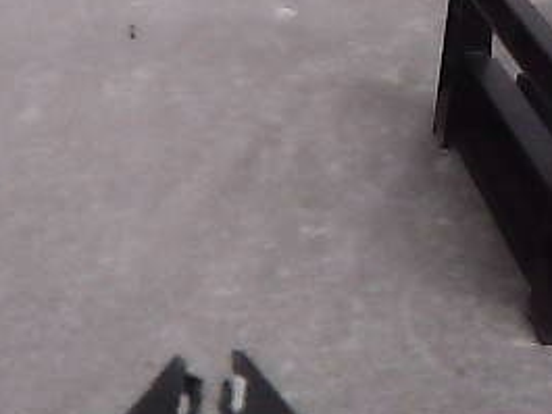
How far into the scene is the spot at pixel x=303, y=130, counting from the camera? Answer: In this image, the depth of the spot at pixel x=303, y=130 is roughly 385 mm.
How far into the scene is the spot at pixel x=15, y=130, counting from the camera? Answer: In this image, the depth of the spot at pixel x=15, y=130 is roughly 387 mm.
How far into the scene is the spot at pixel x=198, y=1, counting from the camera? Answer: In this image, the depth of the spot at pixel x=198, y=1 is roughly 488 mm.
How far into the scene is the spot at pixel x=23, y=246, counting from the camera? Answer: In this image, the depth of the spot at pixel x=23, y=246 is roughly 326 mm.
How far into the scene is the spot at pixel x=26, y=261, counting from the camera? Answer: In this image, the depth of the spot at pixel x=26, y=261 is roughly 320 mm.
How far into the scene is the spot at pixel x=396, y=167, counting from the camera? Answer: In this image, the depth of the spot at pixel x=396, y=167 is roughly 364 mm.
